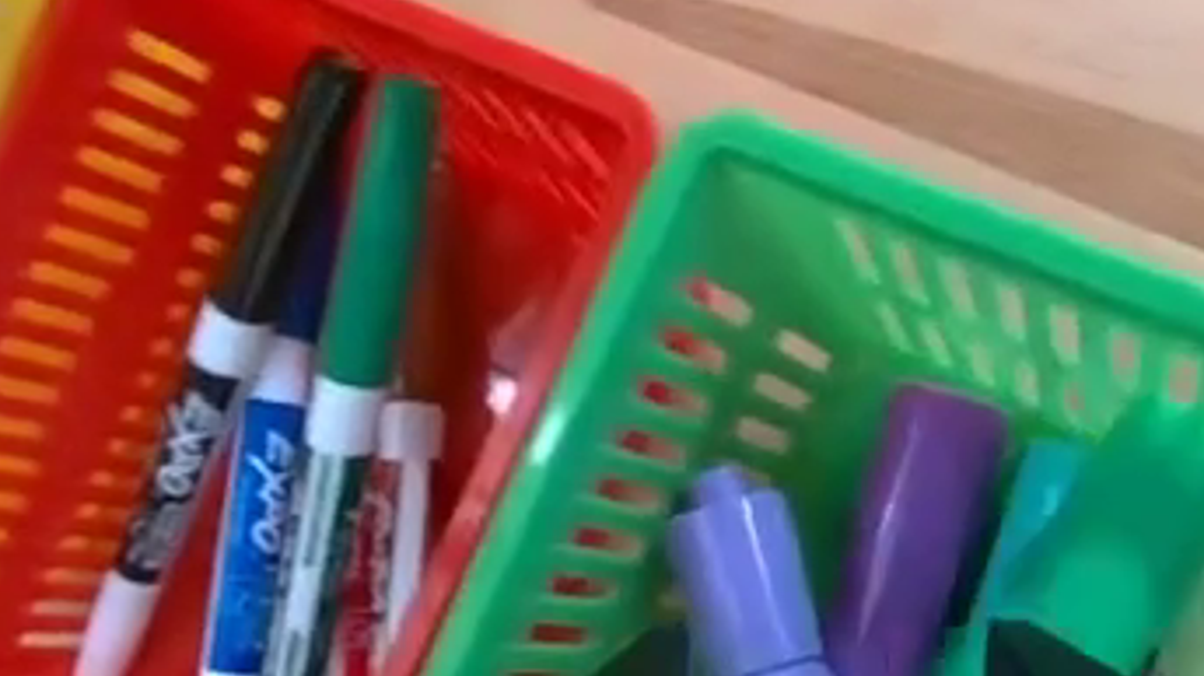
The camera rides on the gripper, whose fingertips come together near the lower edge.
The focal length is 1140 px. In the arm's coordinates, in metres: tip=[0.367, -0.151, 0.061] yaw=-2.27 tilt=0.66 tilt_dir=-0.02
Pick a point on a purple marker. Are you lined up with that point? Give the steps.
Purple marker: pixel (936, 460)
Where the gripper would land, going straight down: (957, 655)
Offset right in the picture ≈ -0.003 m
Offset up in the picture ≈ 0.025 m
Picture right, in the arm's axes = (cos(yaw), sin(yaw)) = (cos(-2.27), sin(-2.27)) = (-0.644, -0.765)
Picture up, in the arm's axes = (-sin(yaw), cos(yaw)) = (0.765, -0.644)
Move = offset right × picture right + offset up × picture up = -0.003 × (-0.644, -0.765) + 0.025 × (0.765, -0.644) = (0.021, -0.014) m
Target = tip + move = (0.367, -0.151) + (0.021, -0.014) = (0.388, -0.165) m
Length of the move = √(0.021² + (-0.014)²) = 0.025 m
Lined up (within 0.02 m)? 0.025 ≥ 0.02, so no
